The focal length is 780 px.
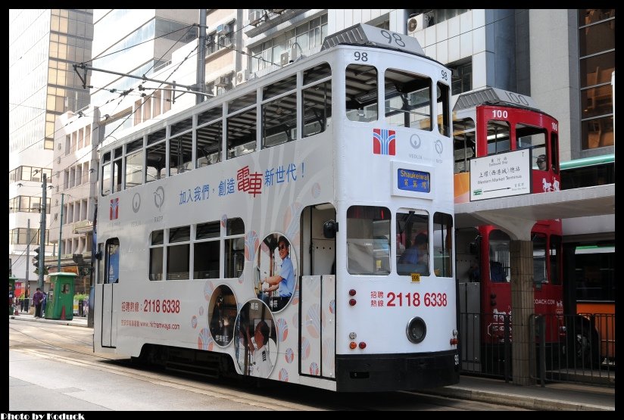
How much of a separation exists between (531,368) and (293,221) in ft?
15.0

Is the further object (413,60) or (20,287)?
(20,287)

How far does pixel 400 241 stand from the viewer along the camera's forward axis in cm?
1003

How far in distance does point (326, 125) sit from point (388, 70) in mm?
1146

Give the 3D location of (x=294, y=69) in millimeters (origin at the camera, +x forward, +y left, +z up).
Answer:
(10617, 243, 1921)

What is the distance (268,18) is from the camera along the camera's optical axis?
116ft

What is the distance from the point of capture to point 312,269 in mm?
10188

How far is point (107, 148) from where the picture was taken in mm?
15961

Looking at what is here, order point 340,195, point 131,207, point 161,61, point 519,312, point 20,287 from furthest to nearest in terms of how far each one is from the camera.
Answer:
1. point 20,287
2. point 161,61
3. point 131,207
4. point 519,312
5. point 340,195

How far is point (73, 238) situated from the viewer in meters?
62.8

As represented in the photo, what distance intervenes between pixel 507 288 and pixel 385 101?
189 inches

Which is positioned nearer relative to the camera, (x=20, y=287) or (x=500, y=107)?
(x=500, y=107)

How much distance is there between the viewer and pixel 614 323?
1246 cm

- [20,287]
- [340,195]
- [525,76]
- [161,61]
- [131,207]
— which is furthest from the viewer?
[20,287]

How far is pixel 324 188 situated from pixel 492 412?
11.6ft

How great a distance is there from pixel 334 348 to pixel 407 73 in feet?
12.6

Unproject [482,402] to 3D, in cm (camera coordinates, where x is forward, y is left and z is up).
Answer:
(1074, -236, -265)

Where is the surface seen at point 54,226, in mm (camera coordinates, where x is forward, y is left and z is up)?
(66250, 21941, -1418)

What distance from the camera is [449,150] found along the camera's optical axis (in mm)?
10914

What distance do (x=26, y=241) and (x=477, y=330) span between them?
66.6 meters

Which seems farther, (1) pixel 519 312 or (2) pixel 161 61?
(2) pixel 161 61

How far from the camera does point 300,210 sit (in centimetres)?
1031

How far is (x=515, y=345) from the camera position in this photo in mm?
12109
